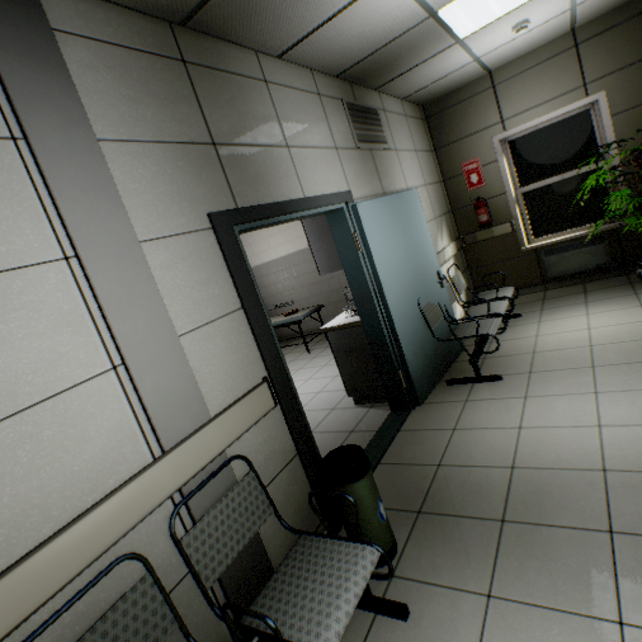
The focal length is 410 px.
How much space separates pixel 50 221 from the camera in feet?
5.16

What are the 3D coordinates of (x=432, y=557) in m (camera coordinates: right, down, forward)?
(0.61, 1.31, 2.29)

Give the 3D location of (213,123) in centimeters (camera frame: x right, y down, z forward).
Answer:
(-66, -121, 246)

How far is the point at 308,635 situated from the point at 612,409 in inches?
106

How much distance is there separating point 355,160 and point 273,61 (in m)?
1.24

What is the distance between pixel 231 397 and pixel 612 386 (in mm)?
3021

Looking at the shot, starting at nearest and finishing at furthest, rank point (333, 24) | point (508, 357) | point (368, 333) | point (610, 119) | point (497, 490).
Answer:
point (497, 490) → point (333, 24) → point (368, 333) → point (508, 357) → point (610, 119)

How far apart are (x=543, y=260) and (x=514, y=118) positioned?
6.85 feet

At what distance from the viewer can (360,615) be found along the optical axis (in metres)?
2.07

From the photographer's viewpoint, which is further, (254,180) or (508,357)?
(508,357)

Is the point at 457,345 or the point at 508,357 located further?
the point at 457,345

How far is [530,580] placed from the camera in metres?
1.99

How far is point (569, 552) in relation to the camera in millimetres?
2067

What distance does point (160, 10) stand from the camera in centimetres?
216

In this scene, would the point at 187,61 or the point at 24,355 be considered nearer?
the point at 24,355

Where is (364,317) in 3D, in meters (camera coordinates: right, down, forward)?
(0.41, -0.03, 3.92)

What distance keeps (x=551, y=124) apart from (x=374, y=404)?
15.6 feet

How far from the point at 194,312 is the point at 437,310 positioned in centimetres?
319

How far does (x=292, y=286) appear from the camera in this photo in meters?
8.76

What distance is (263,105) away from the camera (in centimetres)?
292

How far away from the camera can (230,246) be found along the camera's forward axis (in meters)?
2.35

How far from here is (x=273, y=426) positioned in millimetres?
2415

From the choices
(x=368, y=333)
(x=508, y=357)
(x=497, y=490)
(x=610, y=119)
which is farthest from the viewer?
(x=610, y=119)
